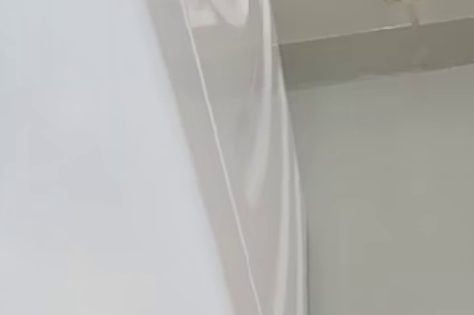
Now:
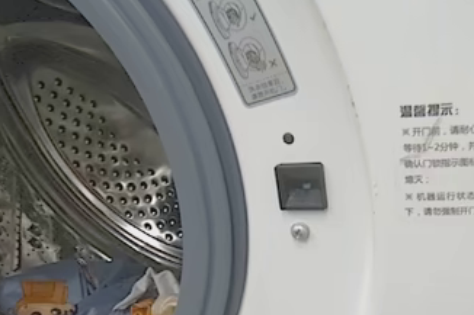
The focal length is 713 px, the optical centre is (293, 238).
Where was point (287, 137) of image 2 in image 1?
out of view
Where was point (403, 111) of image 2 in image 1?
out of view
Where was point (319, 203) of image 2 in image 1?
out of view
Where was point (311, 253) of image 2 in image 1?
out of view
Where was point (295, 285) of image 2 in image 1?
out of view
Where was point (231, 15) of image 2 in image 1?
out of view
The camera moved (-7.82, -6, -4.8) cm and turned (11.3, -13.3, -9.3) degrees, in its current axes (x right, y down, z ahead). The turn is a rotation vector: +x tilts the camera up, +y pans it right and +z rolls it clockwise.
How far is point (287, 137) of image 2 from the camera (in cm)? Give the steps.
Same point in image 1: out of view, so can't triangulate
Depth ~ 30.0 cm
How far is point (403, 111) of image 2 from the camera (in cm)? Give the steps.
Same point in image 1: out of view, so can't triangulate
Depth ~ 26.4 cm
